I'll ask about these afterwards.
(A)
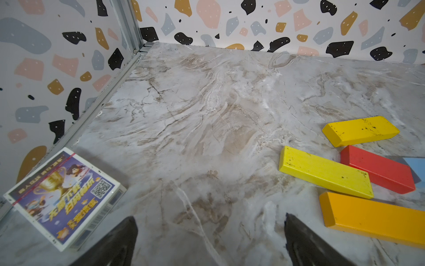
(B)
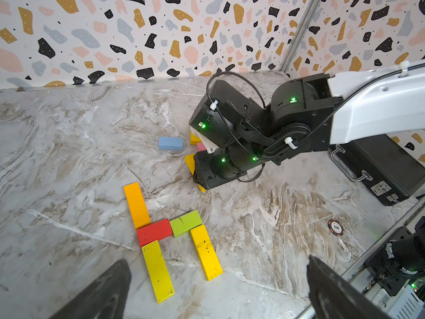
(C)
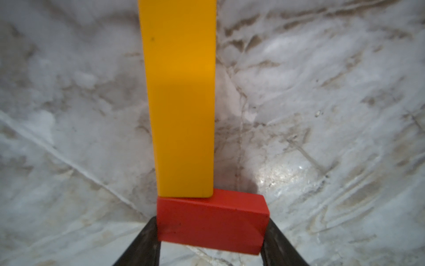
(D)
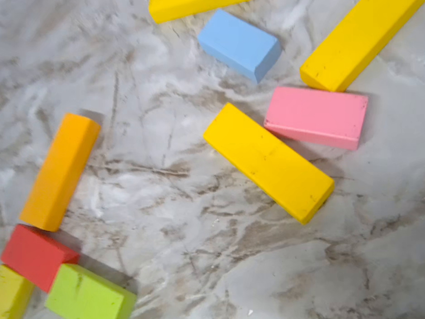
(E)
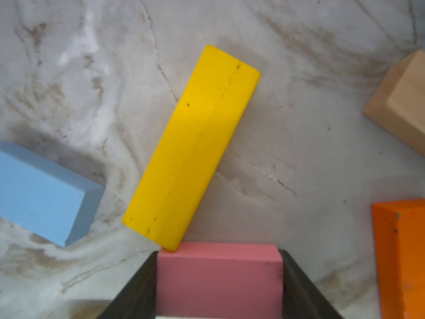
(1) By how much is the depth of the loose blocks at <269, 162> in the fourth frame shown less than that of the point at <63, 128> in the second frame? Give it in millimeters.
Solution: 253 millimeters
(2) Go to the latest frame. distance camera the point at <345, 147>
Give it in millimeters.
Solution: 93 millimeters
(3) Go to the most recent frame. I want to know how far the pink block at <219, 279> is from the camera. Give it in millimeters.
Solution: 83 millimeters
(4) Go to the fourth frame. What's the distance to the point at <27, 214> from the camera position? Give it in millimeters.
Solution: 253 millimeters
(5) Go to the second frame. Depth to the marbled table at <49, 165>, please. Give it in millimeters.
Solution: 385 millimeters
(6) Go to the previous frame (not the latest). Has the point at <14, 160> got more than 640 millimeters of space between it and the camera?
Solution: No
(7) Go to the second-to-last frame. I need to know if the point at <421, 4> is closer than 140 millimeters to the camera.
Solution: No
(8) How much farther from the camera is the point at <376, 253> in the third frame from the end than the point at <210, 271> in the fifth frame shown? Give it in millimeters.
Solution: 27 millimeters
